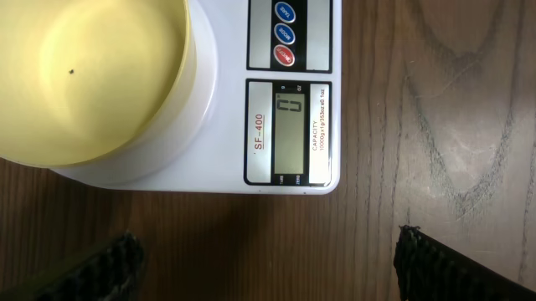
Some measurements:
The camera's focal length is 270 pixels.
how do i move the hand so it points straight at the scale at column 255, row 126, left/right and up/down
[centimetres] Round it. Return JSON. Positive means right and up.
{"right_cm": -1, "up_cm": 1}
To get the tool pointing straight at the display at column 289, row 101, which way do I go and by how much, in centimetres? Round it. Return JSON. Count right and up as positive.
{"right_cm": 1, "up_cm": 2}
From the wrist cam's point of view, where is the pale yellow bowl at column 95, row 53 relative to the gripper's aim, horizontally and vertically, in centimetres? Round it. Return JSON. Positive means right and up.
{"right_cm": -10, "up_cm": 5}
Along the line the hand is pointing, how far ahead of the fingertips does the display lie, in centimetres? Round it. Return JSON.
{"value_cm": 10}
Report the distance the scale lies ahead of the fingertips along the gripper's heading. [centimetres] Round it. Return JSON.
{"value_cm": 9}
